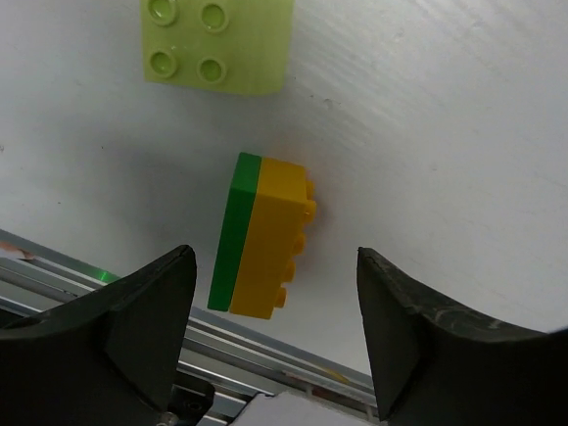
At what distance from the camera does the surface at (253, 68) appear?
About 5.2 inches.

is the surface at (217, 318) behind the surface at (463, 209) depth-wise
Yes.

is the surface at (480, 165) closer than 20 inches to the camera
Yes.

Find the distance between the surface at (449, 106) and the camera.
About 6.0 inches.

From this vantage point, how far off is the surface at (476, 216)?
About 7.1 inches.

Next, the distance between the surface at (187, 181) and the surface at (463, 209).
About 5.1 inches.

